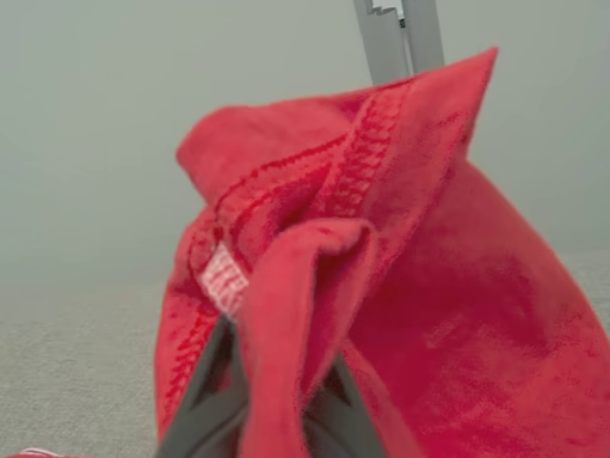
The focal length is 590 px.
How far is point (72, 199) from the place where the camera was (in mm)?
823

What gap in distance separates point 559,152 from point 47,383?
20.34 inches

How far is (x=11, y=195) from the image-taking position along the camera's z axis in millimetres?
857

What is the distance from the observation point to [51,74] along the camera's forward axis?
2.380 ft

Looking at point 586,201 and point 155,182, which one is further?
point 155,182

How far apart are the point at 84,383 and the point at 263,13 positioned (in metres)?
0.425

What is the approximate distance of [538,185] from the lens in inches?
25.14

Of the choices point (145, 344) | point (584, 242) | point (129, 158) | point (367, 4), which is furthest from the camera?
point (129, 158)

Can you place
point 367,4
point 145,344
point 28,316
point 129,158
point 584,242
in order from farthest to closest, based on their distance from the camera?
1. point 129,158
2. point 584,242
3. point 367,4
4. point 28,316
5. point 145,344

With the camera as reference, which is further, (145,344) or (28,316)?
(28,316)

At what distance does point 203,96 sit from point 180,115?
41 mm

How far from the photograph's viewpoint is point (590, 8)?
0.543 m

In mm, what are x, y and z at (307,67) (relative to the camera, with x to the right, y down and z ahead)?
(2, -167, 632)

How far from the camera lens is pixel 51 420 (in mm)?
318

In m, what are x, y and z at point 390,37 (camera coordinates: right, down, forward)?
(0.083, -0.185, 0.600)

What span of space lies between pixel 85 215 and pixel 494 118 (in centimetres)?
55.8

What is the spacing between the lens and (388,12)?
58.8 centimetres

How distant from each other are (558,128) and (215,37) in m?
0.360

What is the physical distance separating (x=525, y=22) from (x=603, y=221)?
8.69 inches

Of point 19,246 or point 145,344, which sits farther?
point 19,246

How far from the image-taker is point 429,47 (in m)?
0.598

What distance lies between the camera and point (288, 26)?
2.019 ft

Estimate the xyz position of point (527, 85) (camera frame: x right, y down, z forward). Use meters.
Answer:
(0.209, -0.134, 0.591)
